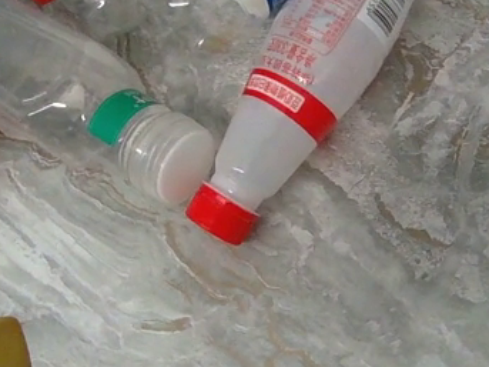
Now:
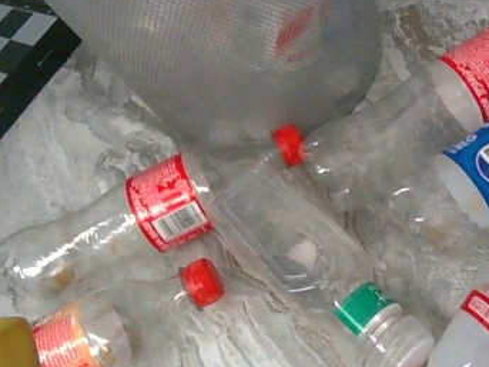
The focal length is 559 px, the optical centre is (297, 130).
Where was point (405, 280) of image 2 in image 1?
[189, 96]
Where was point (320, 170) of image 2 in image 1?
out of view
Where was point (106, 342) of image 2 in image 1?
out of view
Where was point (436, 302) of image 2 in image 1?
[225, 108]
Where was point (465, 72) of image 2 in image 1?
out of view
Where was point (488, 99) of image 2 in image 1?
out of view
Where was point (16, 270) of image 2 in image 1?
out of view
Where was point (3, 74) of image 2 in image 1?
out of view
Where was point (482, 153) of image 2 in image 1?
out of view
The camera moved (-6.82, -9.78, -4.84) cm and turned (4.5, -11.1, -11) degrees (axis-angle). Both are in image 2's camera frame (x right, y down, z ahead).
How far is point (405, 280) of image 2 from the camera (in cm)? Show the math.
In image 1: (189, 96)
Lens distortion: small
Corrected for the turn = (189, 96) rotated by (-4.5, 11.1, 11) degrees = (302, 131)
Parallax in y = 131 - 280 = -149 px
Pixels from centre = 131 - 130 = 1 px
Depth = (focal length · move down - pixels from centre · move ahead) / parallax = (559 · (-9.78) - 1 · (-4.84)) / (-149) = (-5467.02 - (-4.84)) / (-149) = -5462.18 / (-149) = 36.7 cm
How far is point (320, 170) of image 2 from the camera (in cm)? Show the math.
In image 1: out of view, so can't triangulate
Depth ≈ 37.5 cm
